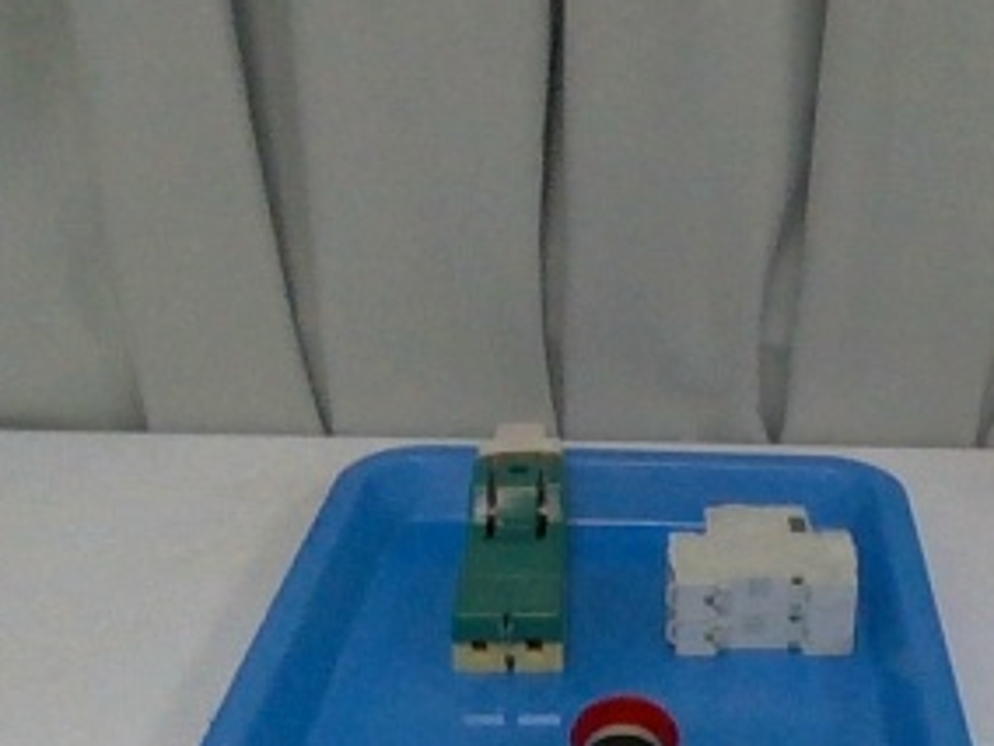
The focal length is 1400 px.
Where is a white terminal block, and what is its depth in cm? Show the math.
Position in the image: (764, 579)
Endpoints: (670, 579), (855, 579)
Size in the image = 855 - 670 = 185 px
Physical size ~ 7.5 cm
Distance = focal length * physical size / size in the image = 1400 * 7.5 / 185 = 56.8 cm
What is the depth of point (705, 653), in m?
0.59
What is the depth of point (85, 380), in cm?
74.0
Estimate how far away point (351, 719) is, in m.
0.55
